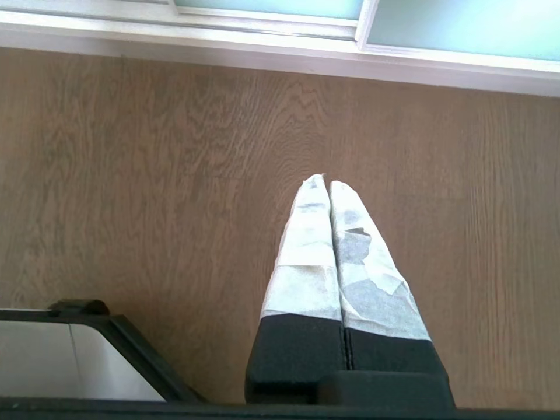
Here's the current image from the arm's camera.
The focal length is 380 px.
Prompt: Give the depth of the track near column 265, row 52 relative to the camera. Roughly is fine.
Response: around 0.67 meters

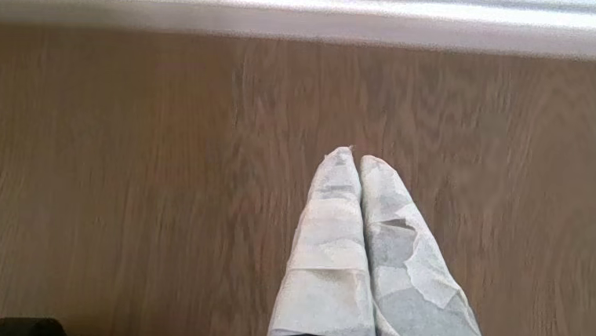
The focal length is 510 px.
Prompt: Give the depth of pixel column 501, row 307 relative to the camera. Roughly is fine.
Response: around 0.64 meters

